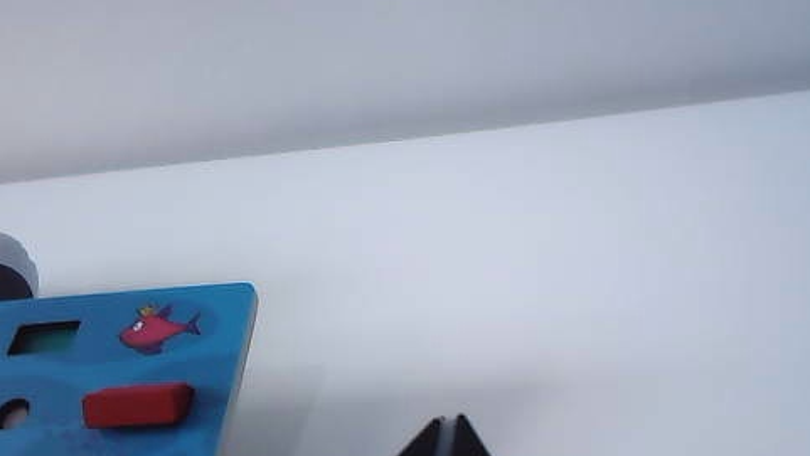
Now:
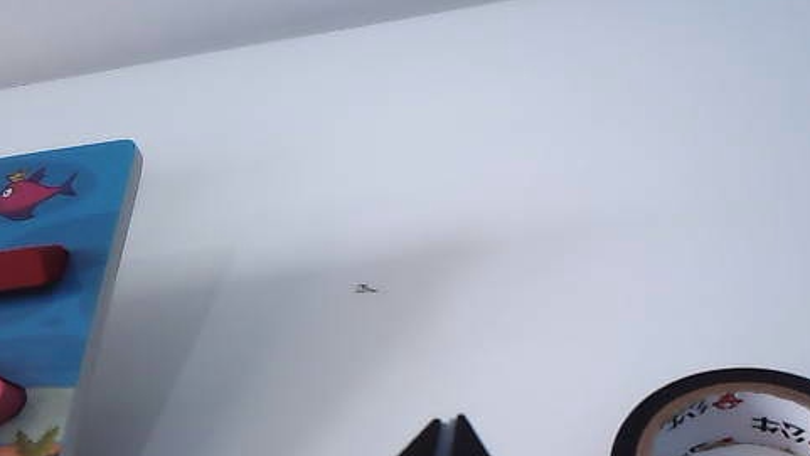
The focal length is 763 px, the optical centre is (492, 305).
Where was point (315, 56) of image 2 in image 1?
[392, 165]
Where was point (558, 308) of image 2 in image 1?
out of view
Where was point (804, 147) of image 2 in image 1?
out of view
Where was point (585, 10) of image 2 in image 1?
[646, 137]
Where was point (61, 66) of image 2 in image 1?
[154, 156]
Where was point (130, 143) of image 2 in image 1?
[249, 287]
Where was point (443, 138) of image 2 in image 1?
[514, 265]
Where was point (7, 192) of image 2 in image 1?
[138, 326]
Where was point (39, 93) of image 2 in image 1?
[135, 183]
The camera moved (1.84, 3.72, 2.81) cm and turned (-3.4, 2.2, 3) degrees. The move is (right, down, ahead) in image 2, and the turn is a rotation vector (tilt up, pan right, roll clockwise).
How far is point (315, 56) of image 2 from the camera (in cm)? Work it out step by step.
Match in image 1: (392, 165)
Lens distortion: small
Corrected for the turn = (392, 165) rotated by (3.4, -2.2, -3) degrees = (352, 123)
Disparity in y = 123 - 56 = 67 px
Pixels from centre = 123 - 305 = -182 px
Depth = (focal length * move down - pixels from centre * move ahead) / disparity = (763 * 3.72 - (-182) * 2.81) / 67 = (2838.36 - (-511.42)) / 67 = 3349.78 / 67 = 50.0 cm
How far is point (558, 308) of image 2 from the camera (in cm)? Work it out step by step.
Match in image 1: out of view, so can't triangulate
Depth ~ 26.8 cm
